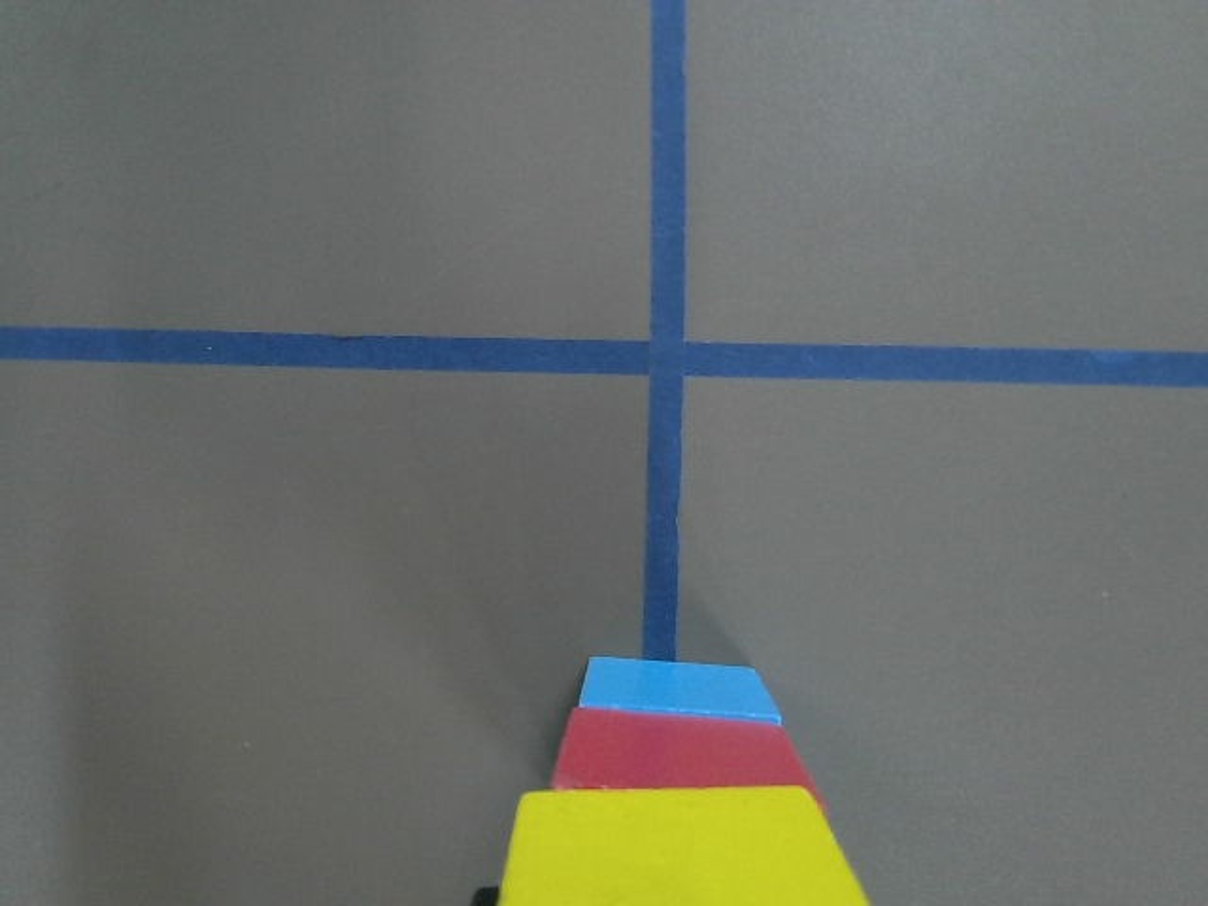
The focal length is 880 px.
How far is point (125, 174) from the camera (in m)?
0.264
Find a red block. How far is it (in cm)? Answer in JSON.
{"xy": [614, 750], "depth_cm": 18.6}
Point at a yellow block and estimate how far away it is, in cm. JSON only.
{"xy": [731, 844], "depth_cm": 13.0}
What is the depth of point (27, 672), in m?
0.266
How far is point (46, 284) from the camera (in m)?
0.265
